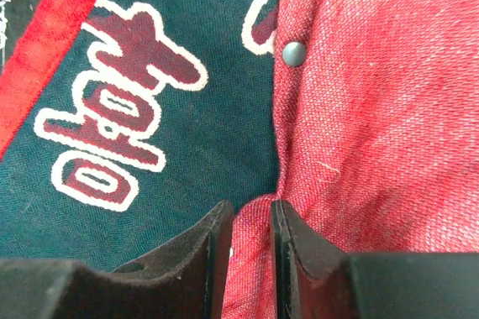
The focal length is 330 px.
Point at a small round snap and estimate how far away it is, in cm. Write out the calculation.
Pixel: (293, 52)
Opposite edges: (293, 42), (293, 66)
Size in the image = 66 - 42 = 24 px
True size ≈ 1.1 cm
Distance = focal length · true size / size in the image = 330 · 1.1 / 24 = 15.1 cm
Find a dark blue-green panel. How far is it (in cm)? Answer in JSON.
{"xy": [127, 123], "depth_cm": 16.8}
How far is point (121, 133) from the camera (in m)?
0.170
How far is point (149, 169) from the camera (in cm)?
17.8
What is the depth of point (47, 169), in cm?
17.0
